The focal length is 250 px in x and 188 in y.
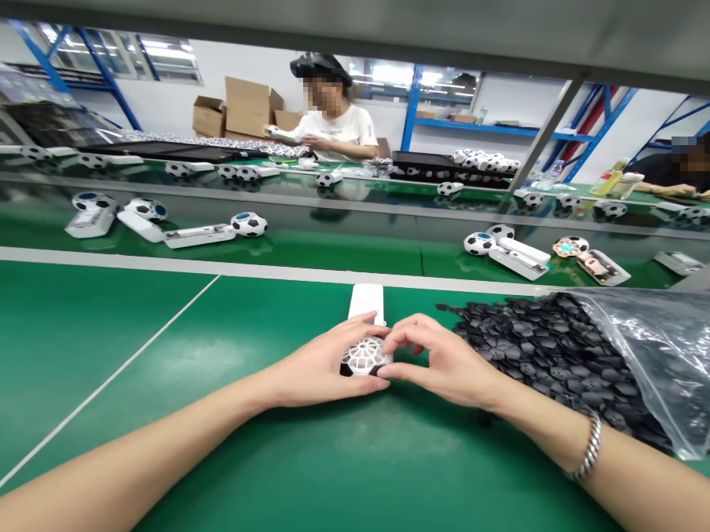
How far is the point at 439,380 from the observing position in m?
0.195

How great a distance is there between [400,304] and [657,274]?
69.3 centimetres

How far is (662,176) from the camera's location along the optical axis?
3.832ft

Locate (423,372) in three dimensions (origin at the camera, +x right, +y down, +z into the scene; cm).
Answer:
(6.0, 12.4, 20.7)

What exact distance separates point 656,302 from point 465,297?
0.798 feet

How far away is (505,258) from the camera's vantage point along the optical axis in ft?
1.504

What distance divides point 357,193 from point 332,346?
1.501 metres

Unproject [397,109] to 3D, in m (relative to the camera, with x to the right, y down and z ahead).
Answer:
(0.517, -2.448, 2.913)

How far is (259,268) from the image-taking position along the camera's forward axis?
0.436 meters

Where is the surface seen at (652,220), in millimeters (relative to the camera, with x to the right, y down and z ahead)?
(1726, -354, 1219)

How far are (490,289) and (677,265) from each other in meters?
0.529

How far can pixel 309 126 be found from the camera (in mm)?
1339

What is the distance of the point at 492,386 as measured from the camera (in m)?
0.180

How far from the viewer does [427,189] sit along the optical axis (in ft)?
3.679

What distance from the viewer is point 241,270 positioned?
1.423ft

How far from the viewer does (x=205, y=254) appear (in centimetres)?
53.4

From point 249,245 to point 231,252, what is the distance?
0.128 ft
